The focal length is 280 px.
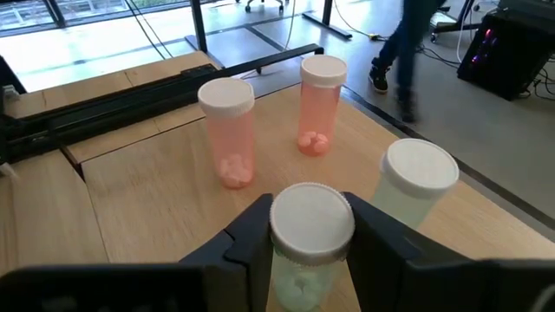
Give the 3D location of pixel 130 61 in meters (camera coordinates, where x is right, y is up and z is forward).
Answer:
(-1.217, 0.753, 2.220)

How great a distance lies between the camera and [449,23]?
2701 mm

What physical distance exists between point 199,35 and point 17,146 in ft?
7.19

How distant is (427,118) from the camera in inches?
73.58

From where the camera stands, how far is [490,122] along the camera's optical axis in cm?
186.4

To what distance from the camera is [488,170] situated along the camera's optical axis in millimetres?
1548

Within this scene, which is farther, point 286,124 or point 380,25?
point 380,25

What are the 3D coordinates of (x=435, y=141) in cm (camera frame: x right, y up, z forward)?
(92.9, 9.0, 170.4)

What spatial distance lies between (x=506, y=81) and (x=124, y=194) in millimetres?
2617

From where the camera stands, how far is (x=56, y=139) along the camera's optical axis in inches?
15.16

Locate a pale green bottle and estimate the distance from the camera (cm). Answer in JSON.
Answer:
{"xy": [311, 234], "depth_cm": 8.0}

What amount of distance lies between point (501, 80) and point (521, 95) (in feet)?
0.69

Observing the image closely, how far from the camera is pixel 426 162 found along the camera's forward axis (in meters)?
0.10

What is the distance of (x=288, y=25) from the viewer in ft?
9.51

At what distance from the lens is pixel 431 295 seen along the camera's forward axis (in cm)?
5.1

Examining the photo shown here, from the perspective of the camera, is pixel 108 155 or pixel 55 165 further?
pixel 55 165

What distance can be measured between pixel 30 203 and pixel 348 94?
6.380 feet

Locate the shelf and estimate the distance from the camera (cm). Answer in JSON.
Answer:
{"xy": [131, 208], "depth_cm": 15.6}

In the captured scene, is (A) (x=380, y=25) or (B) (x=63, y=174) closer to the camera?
(B) (x=63, y=174)
